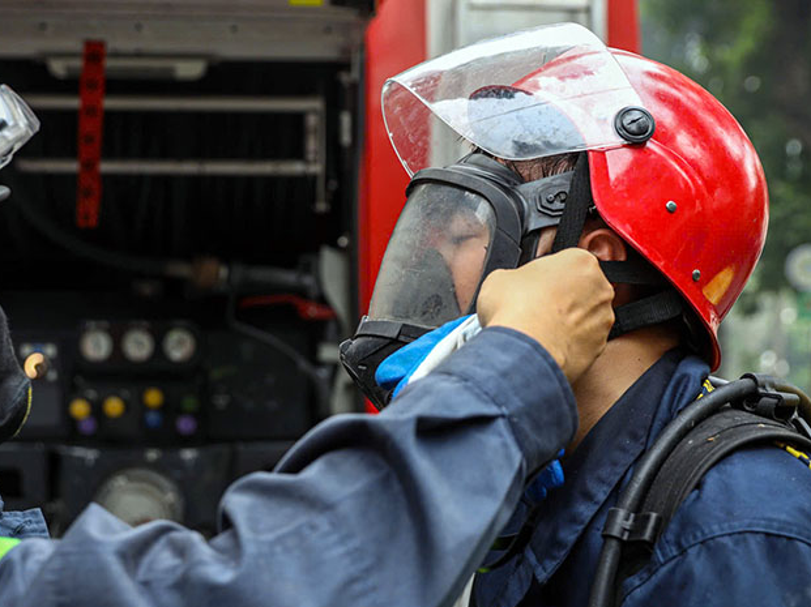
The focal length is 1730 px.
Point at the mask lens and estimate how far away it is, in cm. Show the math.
Location: (434, 257)
Edges: (402, 321), (466, 191)
Span in the image = √((466 − 402)² + (321 − 191)²) = 145 px
Physical span ≈ 11.0 cm
Distance from the camera = focal length × physical span / span in the image = 1730 × 11.0 / 145 = 131.2 cm
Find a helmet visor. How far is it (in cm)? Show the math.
Location: (511, 97)
Edges: (383, 112), (628, 84)
Span in the image = √((628 − 383)² + (112 − 84)²) = 247 px
Physical span ≈ 19.1 cm
Distance from the camera = focal length × physical span / span in the image = 1730 × 19.1 / 247 = 133.8 cm
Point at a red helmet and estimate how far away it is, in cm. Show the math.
Location: (631, 163)
Edges: (435, 59), (764, 234)
Span in the image = √((764 − 435)² + (234 − 59)²) = 373 px
Physical span ≈ 28.0 cm
Distance from the camera = focal length × physical span / span in the image = 1730 × 28.0 / 373 = 129.9 cm
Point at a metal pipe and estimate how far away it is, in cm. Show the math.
Location: (173, 167)
Edges: (13, 165), (321, 170)
Span in the image = √((321 − 13)² + (170 − 165)²) = 308 px
Physical span ≈ 44.3 cm
Distance from the camera = focal length × physical span / span in the image = 1730 × 44.3 / 308 = 248.8 cm
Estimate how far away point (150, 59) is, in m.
2.271
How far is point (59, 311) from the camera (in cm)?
256.1
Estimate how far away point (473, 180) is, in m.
1.299
